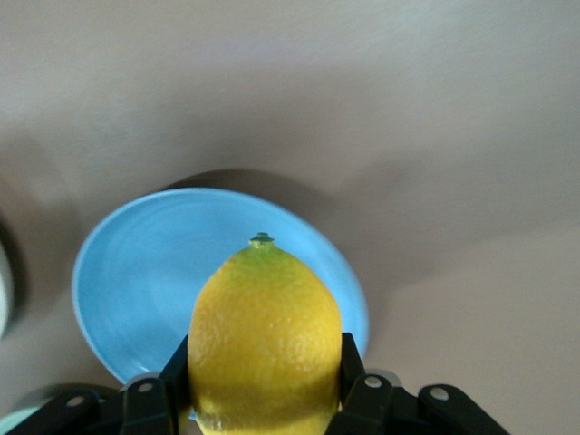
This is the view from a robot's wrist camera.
Relative to the camera, the blue plate seen at [137, 271] is deeper than the spot at pixel [210, 66] by 5.1 cm.
The estimated depth of the lemon seen at [263, 341] from the camera is 12.2 cm.
Looking through the camera, the spot at pixel [22, 35] is about 21.2 cm away.
The camera is separated from the spot at pixel [126, 291] by 26.3 cm.
The spot at pixel [497, 341] has a depth from the camera of 26.1 cm.
Of the spot at pixel [87, 263] and the spot at pixel [35, 279], nearest the camera position is the spot at pixel [87, 263].
Relative to the camera, the spot at pixel [517, 368] sits at a depth of 26.8 cm.
